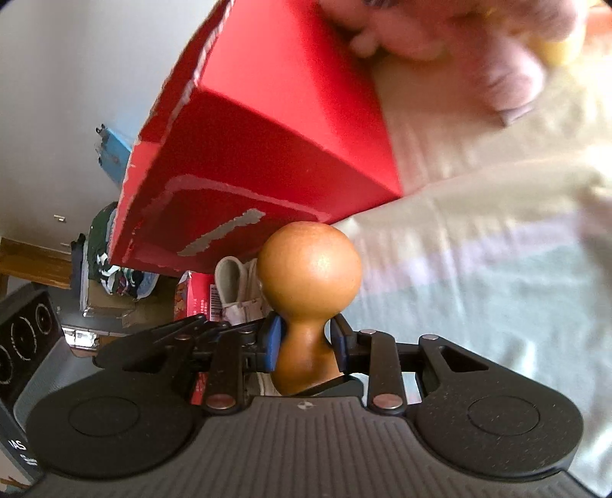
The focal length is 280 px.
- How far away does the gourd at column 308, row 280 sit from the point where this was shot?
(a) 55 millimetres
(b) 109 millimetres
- b
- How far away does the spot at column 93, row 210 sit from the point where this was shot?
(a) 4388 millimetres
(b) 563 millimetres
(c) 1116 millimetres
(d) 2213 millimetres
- c
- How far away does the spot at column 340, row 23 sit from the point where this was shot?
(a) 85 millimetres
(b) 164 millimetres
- b
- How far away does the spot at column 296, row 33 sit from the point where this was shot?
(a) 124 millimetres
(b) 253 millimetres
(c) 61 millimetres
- a
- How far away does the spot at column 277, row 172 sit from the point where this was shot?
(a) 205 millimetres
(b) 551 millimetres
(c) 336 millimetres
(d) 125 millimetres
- d
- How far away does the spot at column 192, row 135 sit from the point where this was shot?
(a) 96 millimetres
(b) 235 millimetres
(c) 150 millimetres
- a
